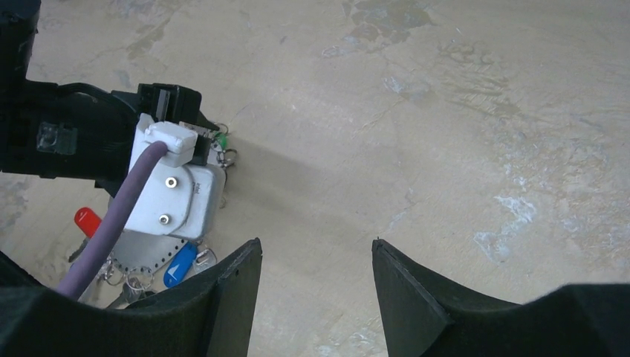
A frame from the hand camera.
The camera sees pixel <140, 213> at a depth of 164 mm.
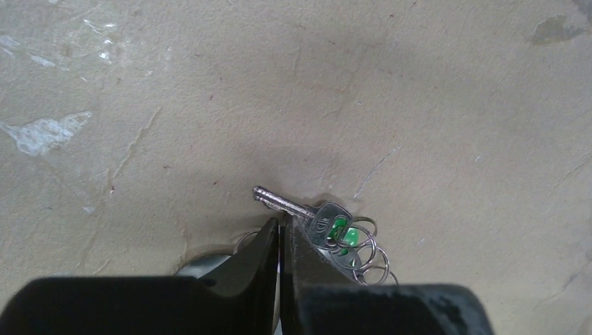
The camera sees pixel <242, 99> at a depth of 133 mm.
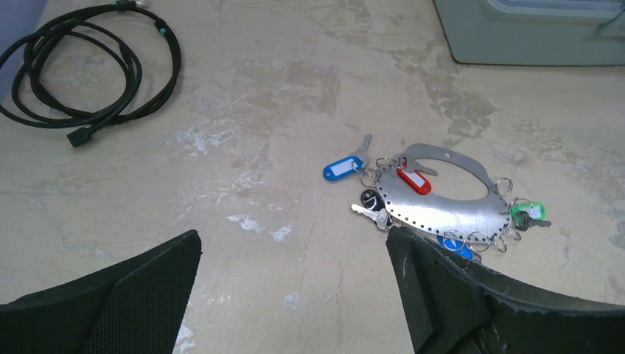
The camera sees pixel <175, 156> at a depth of 362 mm.
